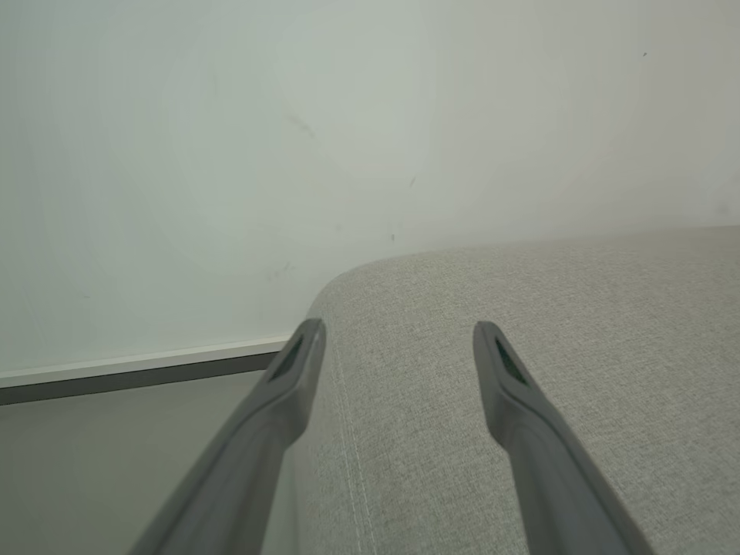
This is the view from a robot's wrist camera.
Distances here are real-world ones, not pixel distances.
Judging from the image, how far is point (19, 82) from point (678, 85)? -> Around 0.940 m.
Give me the depth of the pale wall at pixel (297, 116). If something is missing from the image, reply "null". -> 0.537 m from the camera.
